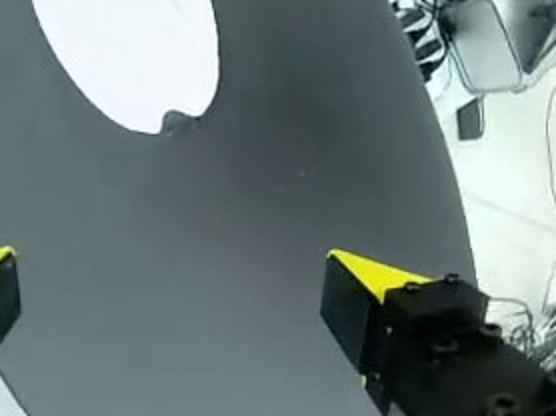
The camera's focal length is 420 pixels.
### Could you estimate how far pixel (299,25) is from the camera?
Its depth is about 28.0 cm.

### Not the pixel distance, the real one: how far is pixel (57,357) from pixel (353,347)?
I get 28.2 cm.

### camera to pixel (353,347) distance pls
I'd say 10.3 cm.

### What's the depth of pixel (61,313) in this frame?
Depth: 28.6 cm.

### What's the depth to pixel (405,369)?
Pixel (405,369) sits about 8.0 cm away.

